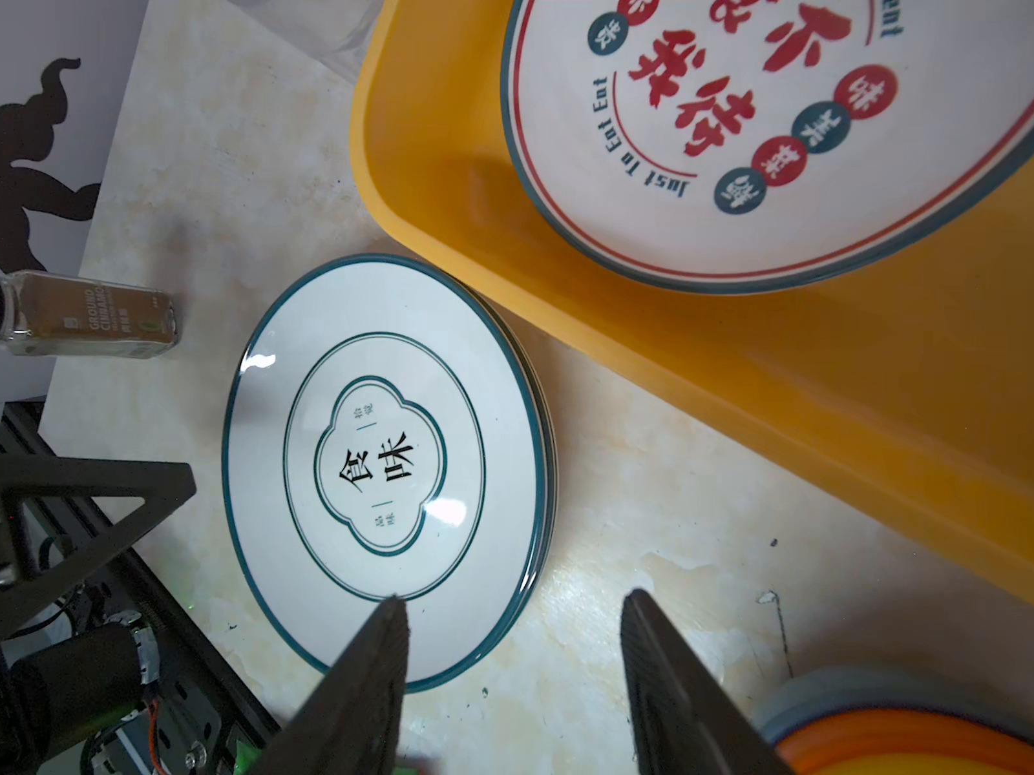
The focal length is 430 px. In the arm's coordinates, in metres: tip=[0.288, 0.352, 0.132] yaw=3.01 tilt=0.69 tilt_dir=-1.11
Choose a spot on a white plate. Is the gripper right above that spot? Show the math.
White plate: at (390, 464)
Going straight down, the gripper lands at: (617, 508)
Offset right in the image ≈ -0.115 m
Offset up in the image ≈ 0.016 m
Image right, in the arm's axes = (cos(yaw), sin(yaw)) = (cos(3.01), sin(3.01)) = (-0.991, 0.131)
Image up, in the arm's axes = (-sin(yaw), cos(yaw)) = (-0.131, -0.991)
Move = offset right × image right + offset up × image up = -0.115 × (-0.991, 0.131) + 0.016 × (-0.131, -0.991) = (0.112, -0.031) m
Target = tip + move = (0.288, 0.352) + (0.112, -0.031) = (0.400, 0.321) m
Length of the move = √(0.112² + (-0.031)²) = 0.116 m
Lined up (within 0.02 m)? 0.116 ≥ 0.02, so no
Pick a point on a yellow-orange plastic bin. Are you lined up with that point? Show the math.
Yellow-orange plastic bin: at (941, 383)
Going straight down, the gripper lands at: (617, 508)
Offset right in the image ≈ 0.115 m
Offset up in the image ≈ 0.050 m
Image right, in the arm's axes = (cos(yaw), sin(yaw)) = (cos(3.01), sin(3.01)) = (-0.991, 0.131)
Image up, in the arm's axes = (-sin(yaw), cos(yaw)) = (-0.131, -0.991)
Move = offset right × image right + offset up × image up = 0.115 × (-0.991, 0.131) + 0.050 × (-0.131, -0.991) = (-0.121, -0.034) m
Target = tip + move = (0.288, 0.352) + (-0.121, -0.034) = (0.167, 0.318) m
Length of the move = √((-0.121)² + (-0.034)²) = 0.126 m
Lined up (within 0.02 m)? 0.126 ≥ 0.02, so no
